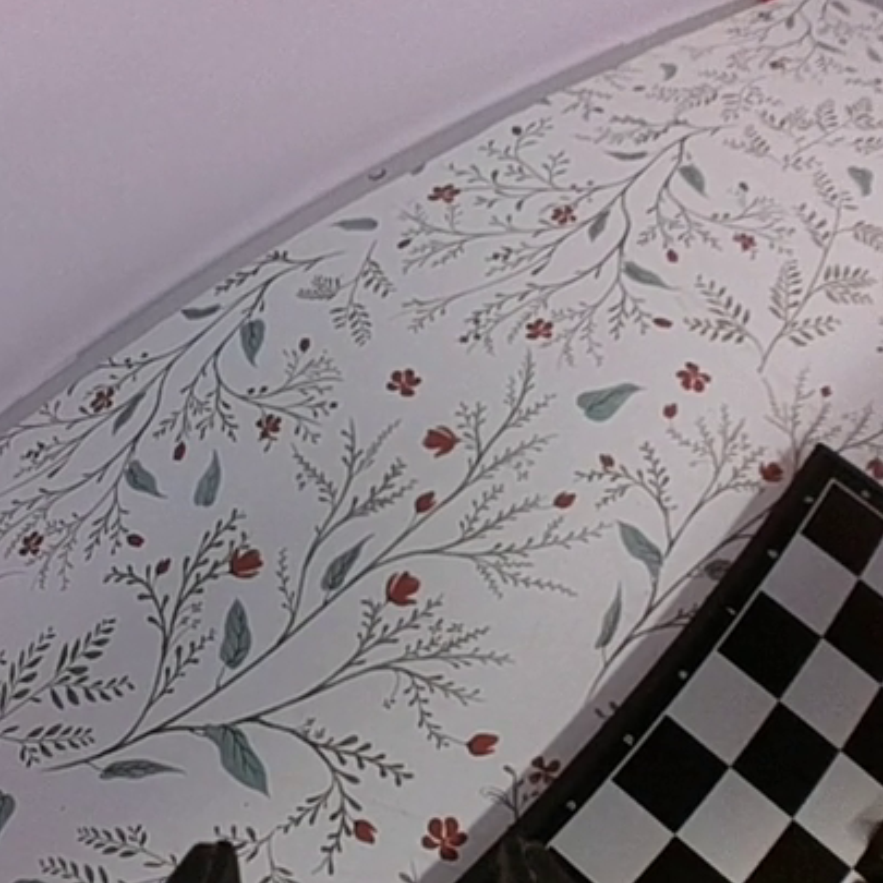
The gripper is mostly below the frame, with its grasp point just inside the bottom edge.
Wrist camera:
[request] The gripper needs to line up with the black-and-grey chessboard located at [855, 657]; what side-to-side move does that take, in centimeters?
[reply] right 18.7
[request] does the gripper need to shift right to line up with the floral table cover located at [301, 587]
Answer yes or no.
[reply] No
[request] How much approach distance remains between the fingertips and the floral table cover, in centimeters?
[reply] 21.4
